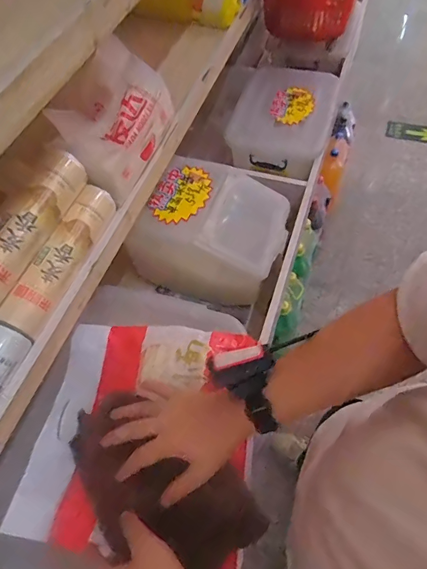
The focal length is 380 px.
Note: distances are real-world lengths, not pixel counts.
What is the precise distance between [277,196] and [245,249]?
0.553 ft

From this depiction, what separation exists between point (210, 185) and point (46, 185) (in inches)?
14.58

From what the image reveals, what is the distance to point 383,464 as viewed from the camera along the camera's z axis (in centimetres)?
31.2

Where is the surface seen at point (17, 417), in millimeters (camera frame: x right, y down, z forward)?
(-253, 171, 492)

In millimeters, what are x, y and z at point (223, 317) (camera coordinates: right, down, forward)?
(16, 56, 646)

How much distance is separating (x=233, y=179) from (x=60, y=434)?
586 mm

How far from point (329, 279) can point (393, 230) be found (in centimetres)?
39.4

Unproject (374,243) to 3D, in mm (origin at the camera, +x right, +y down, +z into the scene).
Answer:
(732, -188, 1730)

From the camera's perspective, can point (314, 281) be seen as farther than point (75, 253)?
Yes

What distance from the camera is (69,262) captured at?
0.535 meters

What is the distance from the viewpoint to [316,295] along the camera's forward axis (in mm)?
1631

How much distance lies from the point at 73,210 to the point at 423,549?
1.729 ft

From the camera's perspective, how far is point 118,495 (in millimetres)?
428

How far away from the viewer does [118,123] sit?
0.603 meters

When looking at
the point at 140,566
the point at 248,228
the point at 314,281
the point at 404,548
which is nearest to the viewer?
the point at 404,548

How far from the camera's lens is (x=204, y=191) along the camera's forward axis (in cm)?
79.1

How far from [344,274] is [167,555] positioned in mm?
1548

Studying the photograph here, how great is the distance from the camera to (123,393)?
51.9 cm

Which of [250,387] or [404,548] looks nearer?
[404,548]

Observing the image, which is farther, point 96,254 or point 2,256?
point 96,254

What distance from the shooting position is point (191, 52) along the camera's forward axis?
1003 millimetres

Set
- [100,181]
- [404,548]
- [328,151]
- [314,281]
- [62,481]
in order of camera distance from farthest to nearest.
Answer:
[314,281]
[328,151]
[100,181]
[62,481]
[404,548]

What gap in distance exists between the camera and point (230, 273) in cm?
79.7
